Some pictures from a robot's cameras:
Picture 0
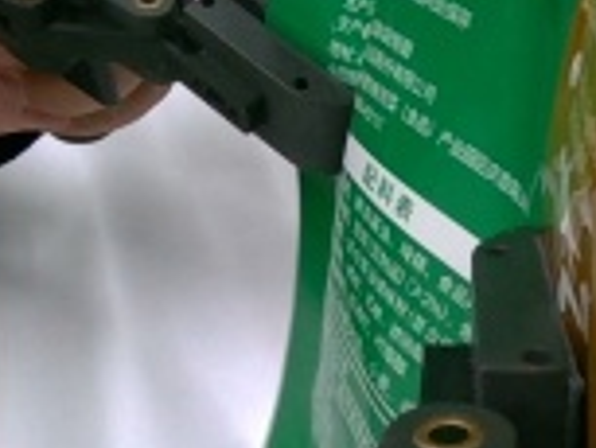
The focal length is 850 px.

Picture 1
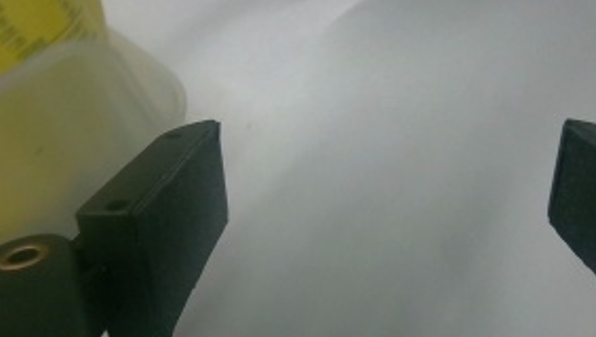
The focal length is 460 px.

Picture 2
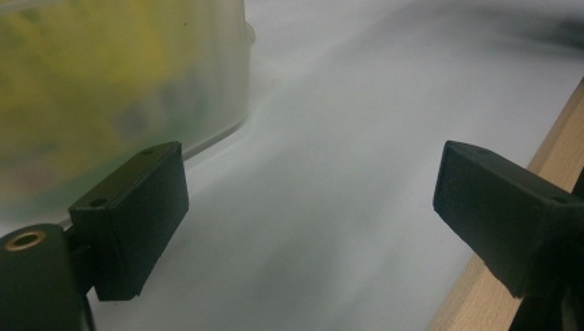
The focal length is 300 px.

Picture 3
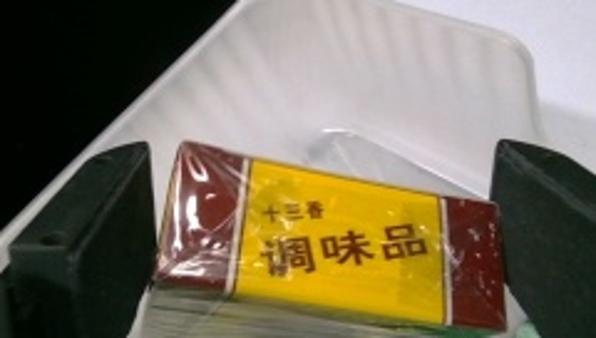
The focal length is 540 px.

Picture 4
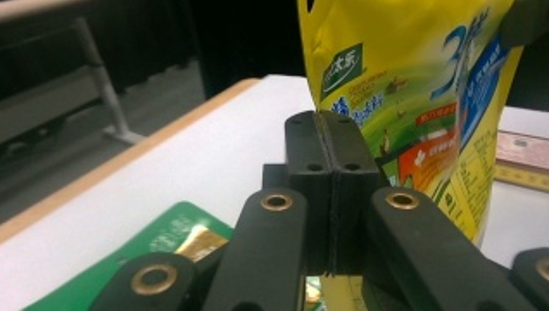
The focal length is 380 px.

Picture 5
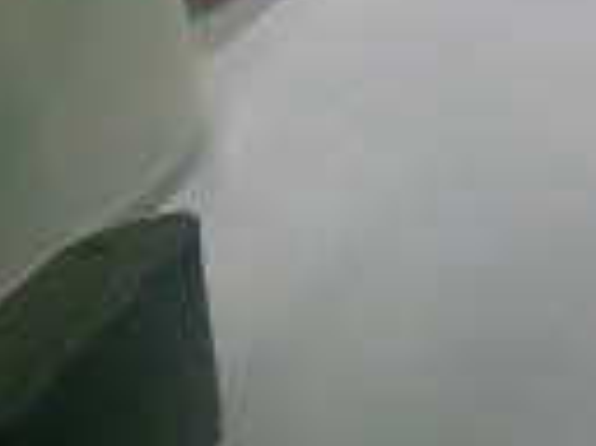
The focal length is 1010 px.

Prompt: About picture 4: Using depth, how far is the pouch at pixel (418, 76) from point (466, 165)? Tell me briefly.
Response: Roughly 2.9 inches in a straight line.

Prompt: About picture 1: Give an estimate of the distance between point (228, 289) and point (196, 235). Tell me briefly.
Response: Looks like 2.7 inches.

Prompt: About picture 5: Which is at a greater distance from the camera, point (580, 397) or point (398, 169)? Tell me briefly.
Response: Point (398, 169).

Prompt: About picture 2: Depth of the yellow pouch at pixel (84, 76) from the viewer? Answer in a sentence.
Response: The camera is 4.1 inches from the yellow pouch at pixel (84, 76).

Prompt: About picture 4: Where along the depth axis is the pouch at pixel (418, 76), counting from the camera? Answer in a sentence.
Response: The camera is 5.1 inches from the pouch at pixel (418, 76).

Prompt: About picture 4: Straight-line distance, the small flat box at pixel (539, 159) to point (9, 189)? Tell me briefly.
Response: Somewhere around 77.8 inches.

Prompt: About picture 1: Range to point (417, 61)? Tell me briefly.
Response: About 8.5 inches.

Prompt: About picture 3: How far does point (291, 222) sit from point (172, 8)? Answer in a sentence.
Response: I'd say 43.8 inches.

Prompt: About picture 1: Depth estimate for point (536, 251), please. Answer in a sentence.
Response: It's 5.9 inches away.

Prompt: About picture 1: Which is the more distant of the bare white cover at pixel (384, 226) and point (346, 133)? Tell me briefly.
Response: Point (346, 133), by depth.

